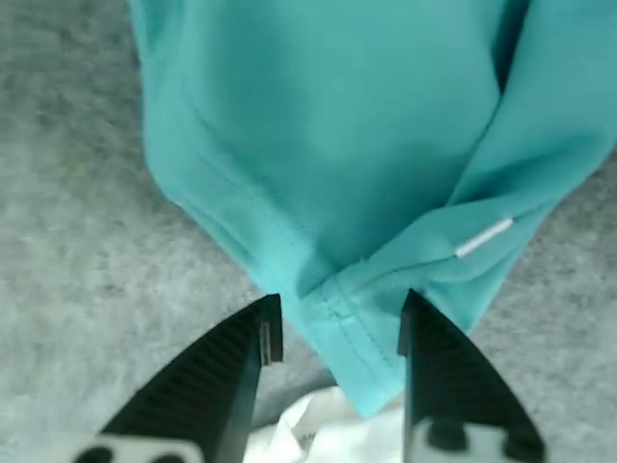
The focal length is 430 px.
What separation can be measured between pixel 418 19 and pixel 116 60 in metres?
0.080

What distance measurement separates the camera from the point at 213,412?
8.7cm

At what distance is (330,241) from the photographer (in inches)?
5.12

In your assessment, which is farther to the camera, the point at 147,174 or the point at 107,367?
the point at 107,367

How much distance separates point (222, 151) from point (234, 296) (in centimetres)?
4.9

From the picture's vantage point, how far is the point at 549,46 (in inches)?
4.71

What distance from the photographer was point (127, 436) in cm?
7.7

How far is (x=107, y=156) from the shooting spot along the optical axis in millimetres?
124

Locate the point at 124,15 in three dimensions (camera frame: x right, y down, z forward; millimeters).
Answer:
(-46, -55, 110)

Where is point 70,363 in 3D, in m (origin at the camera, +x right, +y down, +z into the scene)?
(-0.081, 0.045, 0.150)

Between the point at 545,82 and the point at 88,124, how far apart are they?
0.127m

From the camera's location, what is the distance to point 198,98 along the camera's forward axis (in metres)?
0.118

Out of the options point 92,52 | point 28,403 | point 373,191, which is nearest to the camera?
point 92,52

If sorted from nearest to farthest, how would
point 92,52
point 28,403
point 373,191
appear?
point 92,52 → point 373,191 → point 28,403

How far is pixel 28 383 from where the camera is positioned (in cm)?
15.2

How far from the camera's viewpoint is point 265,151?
12.7 cm

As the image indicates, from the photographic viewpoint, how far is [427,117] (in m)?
0.128

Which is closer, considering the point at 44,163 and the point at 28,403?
the point at 44,163

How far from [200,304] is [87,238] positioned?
1.58 inches

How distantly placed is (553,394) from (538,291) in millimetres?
51

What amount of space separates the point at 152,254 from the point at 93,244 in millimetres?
18

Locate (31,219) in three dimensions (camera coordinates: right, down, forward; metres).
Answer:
(-0.081, -0.004, 0.129)
